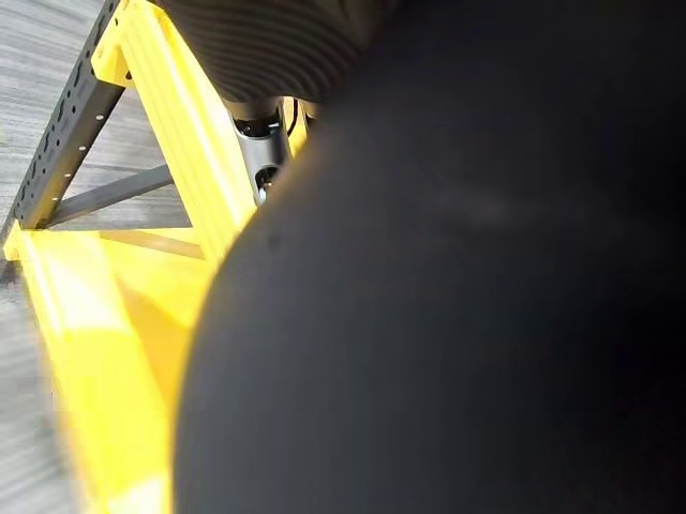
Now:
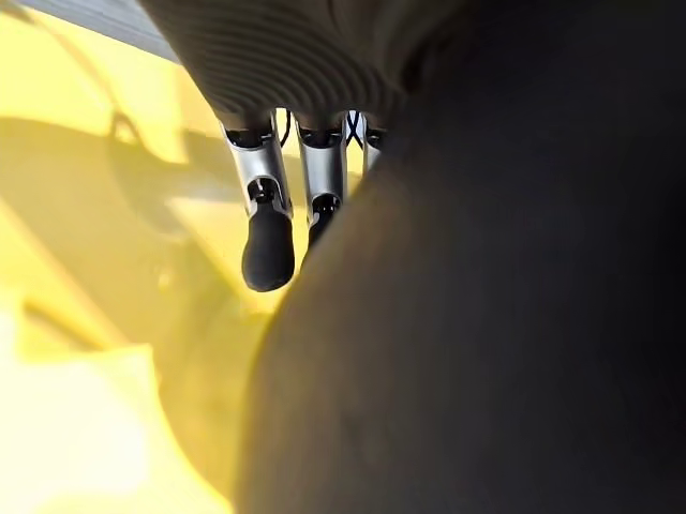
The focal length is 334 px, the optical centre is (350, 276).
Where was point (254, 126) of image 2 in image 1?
on the gripper
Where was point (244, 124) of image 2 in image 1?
on the gripper
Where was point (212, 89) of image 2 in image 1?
on the gripper
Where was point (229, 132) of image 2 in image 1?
on the gripper
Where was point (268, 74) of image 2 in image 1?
on the gripper
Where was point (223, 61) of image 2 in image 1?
on the gripper
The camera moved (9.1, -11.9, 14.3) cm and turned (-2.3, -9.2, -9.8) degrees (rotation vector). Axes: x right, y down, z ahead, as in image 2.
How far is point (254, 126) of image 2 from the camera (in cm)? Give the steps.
Same point in image 1: it moves with the camera, so can't triangulate
Depth: about 10.6 cm
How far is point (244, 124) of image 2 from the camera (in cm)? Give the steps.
Same point in image 1: it moves with the camera, so can't triangulate
Depth: about 10.4 cm
